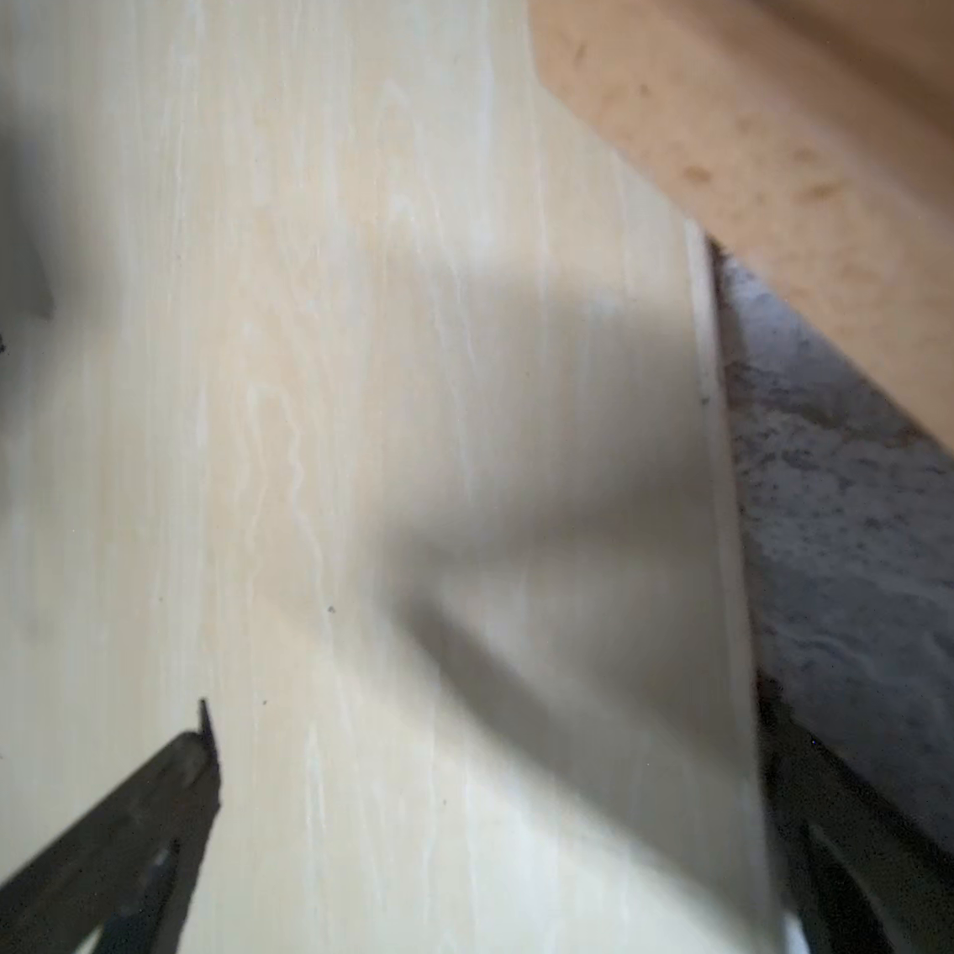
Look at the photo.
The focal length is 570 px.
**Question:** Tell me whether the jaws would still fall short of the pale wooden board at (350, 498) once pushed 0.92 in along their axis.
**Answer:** Yep.

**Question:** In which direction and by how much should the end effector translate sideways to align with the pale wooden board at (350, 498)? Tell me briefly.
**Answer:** Around 1.4 in to the left.

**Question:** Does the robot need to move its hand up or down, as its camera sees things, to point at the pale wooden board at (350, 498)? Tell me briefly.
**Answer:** Needs to go up.

